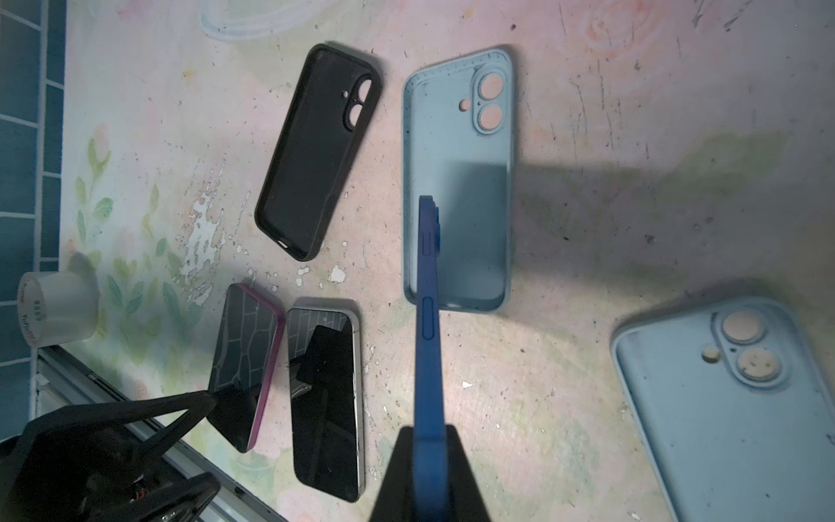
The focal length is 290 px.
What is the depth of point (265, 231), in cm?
25.8
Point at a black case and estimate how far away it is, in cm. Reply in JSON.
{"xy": [317, 145], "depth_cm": 23.9}
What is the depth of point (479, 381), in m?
0.20
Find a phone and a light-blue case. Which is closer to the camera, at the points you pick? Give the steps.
Phone: at (250, 332), depth ~ 27.1 cm
Light-blue case: at (456, 156), depth ~ 19.9 cm
Compare the depths: 19.9 < 27.1
Closer: light-blue case
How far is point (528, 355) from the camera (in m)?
0.19
